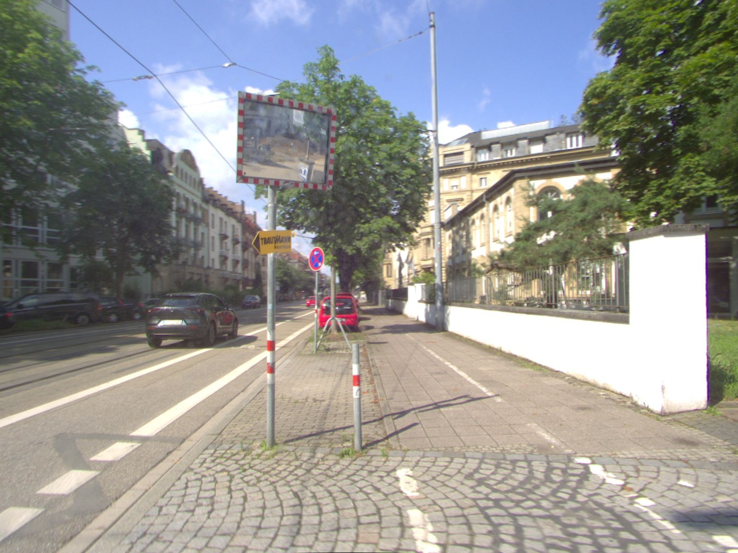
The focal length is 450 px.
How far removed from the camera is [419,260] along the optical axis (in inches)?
2512

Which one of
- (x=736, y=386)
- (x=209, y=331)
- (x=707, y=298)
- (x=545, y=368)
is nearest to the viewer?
(x=707, y=298)

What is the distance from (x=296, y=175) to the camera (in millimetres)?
3882

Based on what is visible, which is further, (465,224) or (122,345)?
(465,224)

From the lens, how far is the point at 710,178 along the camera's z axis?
1449 cm

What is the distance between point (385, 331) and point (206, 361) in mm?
8201

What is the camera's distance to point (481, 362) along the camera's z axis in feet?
28.3

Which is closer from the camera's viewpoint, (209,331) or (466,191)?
(209,331)

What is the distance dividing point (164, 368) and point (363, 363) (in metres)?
3.89

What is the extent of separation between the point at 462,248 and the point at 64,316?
2945 centimetres

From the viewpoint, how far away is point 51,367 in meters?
8.45

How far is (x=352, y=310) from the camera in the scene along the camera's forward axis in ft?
59.8

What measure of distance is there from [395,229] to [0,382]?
2637 cm

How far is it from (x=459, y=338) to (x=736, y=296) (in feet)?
48.8

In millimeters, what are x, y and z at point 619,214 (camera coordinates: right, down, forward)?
(10801, -2547, 20138)

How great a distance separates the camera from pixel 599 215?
703 inches

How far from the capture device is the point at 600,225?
17433 millimetres

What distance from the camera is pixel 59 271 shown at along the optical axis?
35365 millimetres

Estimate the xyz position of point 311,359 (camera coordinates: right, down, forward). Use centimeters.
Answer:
(-127, 174, 985)

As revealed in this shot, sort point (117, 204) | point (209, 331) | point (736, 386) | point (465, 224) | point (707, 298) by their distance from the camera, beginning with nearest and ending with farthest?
point (707, 298) → point (736, 386) → point (209, 331) → point (117, 204) → point (465, 224)

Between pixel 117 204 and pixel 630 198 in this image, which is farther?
pixel 117 204

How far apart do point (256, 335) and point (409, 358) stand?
817 cm

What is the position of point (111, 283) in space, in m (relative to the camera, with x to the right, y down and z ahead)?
(-22.61, 0.57, 38.79)
